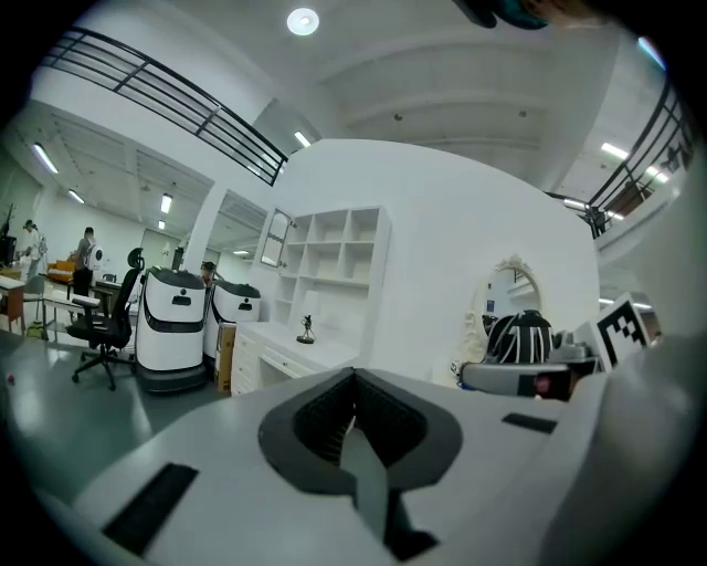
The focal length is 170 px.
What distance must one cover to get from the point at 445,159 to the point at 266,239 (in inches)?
76.88

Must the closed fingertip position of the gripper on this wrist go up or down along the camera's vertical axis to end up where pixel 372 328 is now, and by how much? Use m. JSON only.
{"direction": "down", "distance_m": 0.295}

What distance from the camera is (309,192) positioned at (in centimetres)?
207.6

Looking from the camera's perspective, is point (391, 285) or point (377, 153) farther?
point (377, 153)

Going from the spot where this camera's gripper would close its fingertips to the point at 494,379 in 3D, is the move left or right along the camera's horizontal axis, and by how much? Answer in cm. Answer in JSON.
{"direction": "right", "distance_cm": 11.8}

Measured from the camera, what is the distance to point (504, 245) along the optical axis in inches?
39.44

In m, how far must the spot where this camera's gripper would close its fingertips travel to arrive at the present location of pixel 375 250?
1.133

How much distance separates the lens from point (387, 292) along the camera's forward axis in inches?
53.20

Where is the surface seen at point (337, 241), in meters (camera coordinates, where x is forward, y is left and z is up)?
(1.370, 0.125, 0.359)

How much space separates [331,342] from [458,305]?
103.3 centimetres

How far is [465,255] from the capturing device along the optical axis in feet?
3.701

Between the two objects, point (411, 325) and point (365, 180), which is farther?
point (365, 180)

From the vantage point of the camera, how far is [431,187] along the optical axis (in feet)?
4.432

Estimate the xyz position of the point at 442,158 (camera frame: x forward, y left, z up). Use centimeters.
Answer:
(135.3, -92.7, 129.5)

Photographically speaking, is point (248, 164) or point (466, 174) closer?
point (466, 174)

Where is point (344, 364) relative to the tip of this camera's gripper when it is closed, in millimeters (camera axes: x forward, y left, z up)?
(800, 56, -411)

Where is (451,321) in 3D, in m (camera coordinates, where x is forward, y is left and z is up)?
(1.094, -0.719, -0.269)

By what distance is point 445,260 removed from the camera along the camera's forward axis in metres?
1.191

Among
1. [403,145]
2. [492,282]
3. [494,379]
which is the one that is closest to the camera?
[494,379]

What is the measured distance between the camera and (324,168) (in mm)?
2083

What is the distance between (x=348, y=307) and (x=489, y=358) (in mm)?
1114

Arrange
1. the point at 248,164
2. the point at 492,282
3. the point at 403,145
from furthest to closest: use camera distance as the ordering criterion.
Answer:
1. the point at 248,164
2. the point at 403,145
3. the point at 492,282

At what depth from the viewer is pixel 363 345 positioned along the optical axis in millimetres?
1154

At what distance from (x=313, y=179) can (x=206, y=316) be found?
2239mm

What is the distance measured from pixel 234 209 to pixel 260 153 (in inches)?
44.90

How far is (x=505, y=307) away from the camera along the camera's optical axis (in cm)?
92.0

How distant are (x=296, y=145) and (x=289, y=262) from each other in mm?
4169
